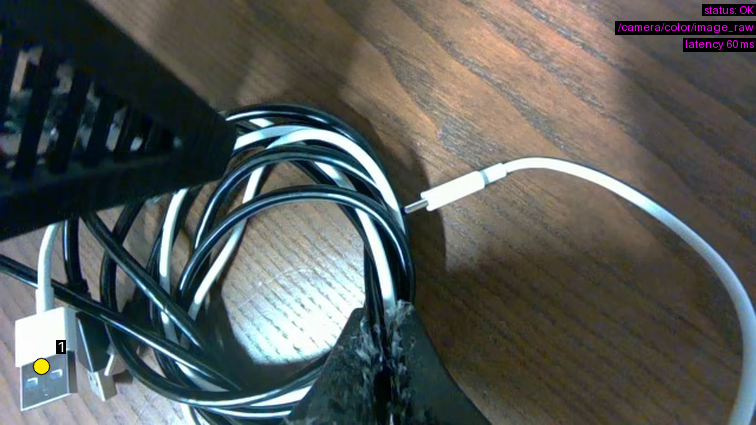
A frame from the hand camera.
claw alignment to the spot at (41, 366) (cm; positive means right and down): (-11, 2)
